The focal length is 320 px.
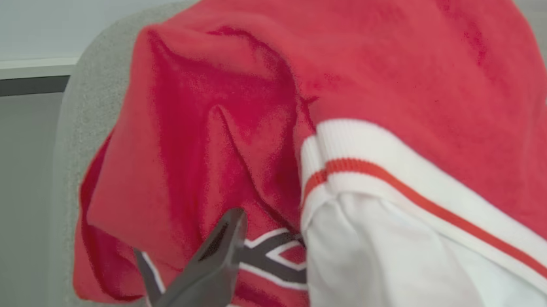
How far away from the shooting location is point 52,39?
0.492 m

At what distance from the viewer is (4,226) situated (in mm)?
476

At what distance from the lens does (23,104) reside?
57.1 centimetres

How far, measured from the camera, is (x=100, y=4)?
45.3 cm

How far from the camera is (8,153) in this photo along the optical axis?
530mm

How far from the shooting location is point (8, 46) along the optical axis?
0.495 meters
